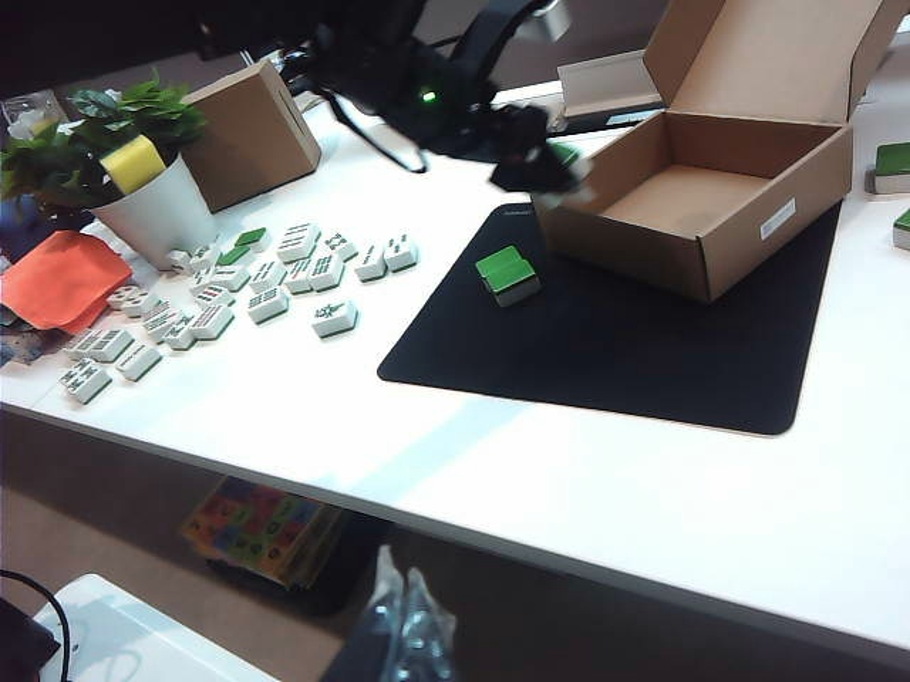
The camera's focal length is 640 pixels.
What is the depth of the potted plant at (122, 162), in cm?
99.3
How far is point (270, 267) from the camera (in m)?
0.851
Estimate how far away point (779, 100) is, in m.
0.588
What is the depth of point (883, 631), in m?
0.318
